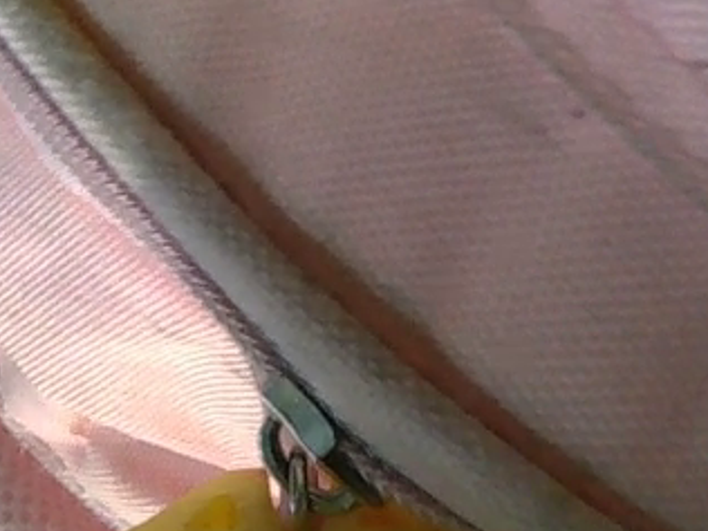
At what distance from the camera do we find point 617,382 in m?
0.070

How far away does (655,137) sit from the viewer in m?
0.068

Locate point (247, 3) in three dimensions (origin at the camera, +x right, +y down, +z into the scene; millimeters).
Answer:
(-10, -23, 77)

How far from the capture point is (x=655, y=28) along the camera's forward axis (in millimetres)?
68

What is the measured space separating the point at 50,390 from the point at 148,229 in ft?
0.104

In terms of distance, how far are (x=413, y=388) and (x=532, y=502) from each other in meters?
0.012

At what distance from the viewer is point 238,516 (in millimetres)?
82

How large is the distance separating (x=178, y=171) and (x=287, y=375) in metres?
0.021

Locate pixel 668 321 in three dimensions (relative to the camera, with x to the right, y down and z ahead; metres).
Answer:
(0.023, 0.004, 0.069)

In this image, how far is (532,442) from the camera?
0.234 feet

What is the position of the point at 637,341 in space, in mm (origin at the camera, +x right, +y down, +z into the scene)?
(21, 6, 69)

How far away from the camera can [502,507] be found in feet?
0.229

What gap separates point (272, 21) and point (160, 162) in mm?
16

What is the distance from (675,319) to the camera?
69 millimetres

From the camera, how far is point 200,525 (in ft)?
0.261

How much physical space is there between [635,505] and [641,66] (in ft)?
0.109

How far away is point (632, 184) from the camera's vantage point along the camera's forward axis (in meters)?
0.068
